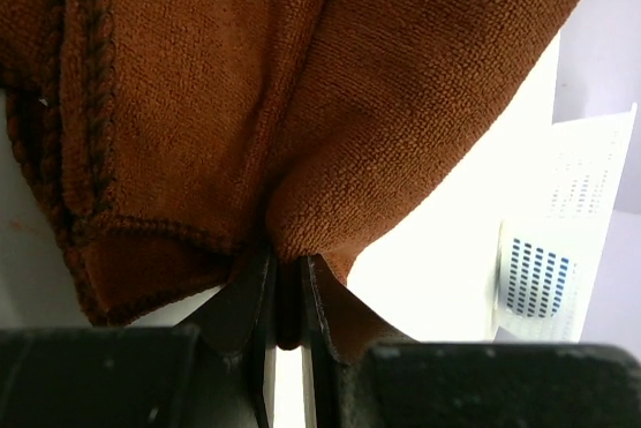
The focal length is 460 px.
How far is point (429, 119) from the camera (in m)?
0.118
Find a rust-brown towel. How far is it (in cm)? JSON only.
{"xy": [223, 81], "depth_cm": 12.0}
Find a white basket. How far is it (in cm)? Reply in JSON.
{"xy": [553, 232], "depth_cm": 50.0}
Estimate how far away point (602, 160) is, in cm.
56.5
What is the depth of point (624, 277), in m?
0.742
